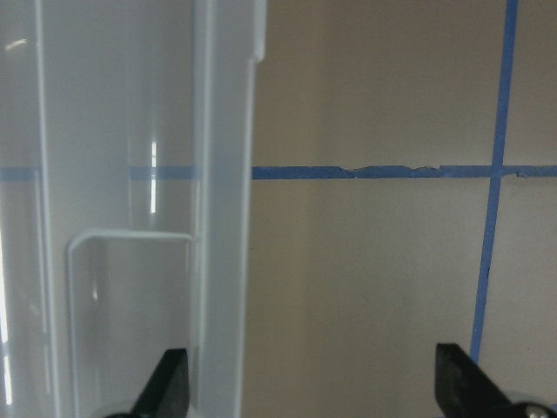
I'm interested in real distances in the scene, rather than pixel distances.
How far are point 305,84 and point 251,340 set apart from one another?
211mm

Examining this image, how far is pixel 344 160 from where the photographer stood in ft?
1.045

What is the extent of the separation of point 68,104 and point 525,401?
1.568 ft

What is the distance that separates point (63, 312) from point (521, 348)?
1.324ft

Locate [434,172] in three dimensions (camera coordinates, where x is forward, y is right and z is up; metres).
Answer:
(0.331, 0.124, 0.027)

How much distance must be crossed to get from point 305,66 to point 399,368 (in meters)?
0.274

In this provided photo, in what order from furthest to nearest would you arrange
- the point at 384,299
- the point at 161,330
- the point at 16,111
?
the point at 384,299 > the point at 161,330 > the point at 16,111

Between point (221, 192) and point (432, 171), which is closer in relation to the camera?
point (221, 192)

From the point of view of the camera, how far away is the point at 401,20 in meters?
0.303

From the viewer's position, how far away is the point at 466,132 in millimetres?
328

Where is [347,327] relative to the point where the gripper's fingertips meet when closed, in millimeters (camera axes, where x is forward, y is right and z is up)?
(189, 45, -45)

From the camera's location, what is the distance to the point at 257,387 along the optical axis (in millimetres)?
347

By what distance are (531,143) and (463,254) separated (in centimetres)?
10.9

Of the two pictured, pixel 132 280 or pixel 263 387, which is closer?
pixel 132 280

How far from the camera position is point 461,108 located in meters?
0.323

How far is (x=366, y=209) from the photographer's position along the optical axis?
329 mm

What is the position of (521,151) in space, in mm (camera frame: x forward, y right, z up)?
(339, 201, 46)

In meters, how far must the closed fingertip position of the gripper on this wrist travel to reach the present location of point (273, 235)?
0.168

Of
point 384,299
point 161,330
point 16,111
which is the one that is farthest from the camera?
point 384,299

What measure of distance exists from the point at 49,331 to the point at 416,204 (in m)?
0.308

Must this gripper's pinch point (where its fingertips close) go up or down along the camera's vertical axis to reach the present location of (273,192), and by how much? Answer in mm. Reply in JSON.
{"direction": "up", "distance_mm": 70}

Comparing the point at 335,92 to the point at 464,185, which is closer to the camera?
the point at 335,92

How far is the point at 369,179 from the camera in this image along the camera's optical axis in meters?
0.325

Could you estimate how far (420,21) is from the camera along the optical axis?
1.001ft

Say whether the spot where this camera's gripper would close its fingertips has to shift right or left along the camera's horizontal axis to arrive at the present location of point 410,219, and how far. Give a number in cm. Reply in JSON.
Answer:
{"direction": "right", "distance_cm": 9.5}

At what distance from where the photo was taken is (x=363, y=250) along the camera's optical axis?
1.102 ft

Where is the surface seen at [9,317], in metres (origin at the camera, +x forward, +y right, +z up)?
(0.303, -0.208, -0.084)
